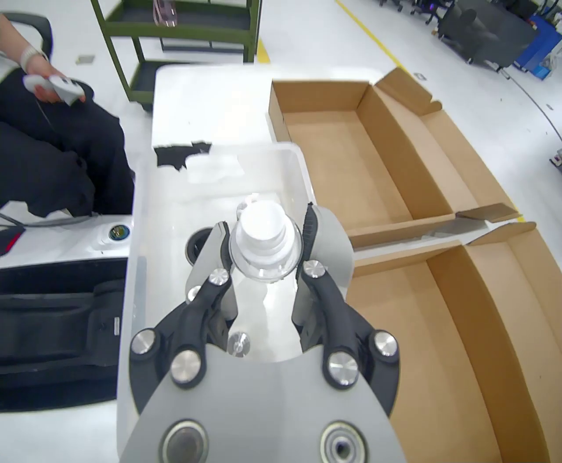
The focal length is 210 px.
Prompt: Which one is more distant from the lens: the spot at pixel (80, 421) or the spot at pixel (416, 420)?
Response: The spot at pixel (80, 421)

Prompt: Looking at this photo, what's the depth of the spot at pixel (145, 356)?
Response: Around 0.064m

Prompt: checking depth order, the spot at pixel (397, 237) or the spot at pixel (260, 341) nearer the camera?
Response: The spot at pixel (260, 341)

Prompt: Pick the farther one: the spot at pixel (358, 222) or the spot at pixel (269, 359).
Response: The spot at pixel (358, 222)

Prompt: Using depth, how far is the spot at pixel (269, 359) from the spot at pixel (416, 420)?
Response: Around 0.196m

